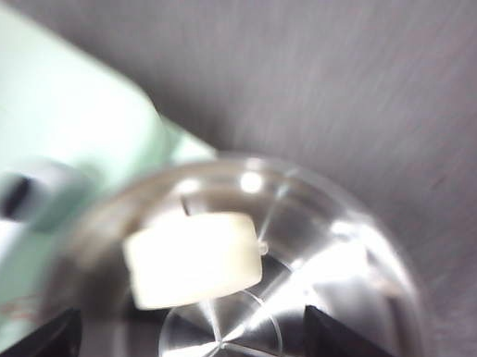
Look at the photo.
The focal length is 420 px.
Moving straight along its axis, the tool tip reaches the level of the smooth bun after 1.8 in.
